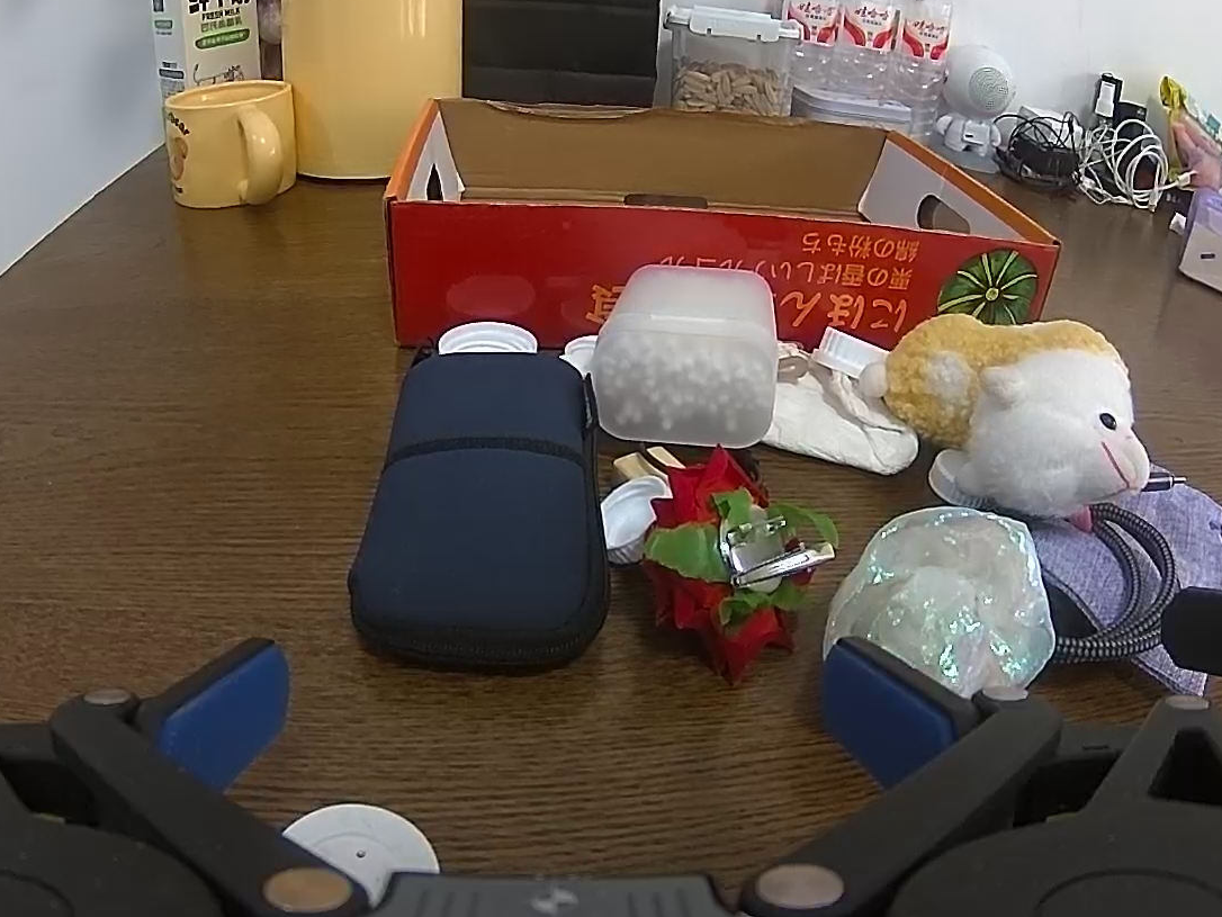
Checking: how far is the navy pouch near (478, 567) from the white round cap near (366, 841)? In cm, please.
roughly 8.6 cm
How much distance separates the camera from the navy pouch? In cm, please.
Close to 22.6 cm.
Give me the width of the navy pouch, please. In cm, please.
6.8 cm or so.
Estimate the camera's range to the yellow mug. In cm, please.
That's 51.0 cm.
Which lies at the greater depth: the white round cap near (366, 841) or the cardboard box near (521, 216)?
The cardboard box is further away.
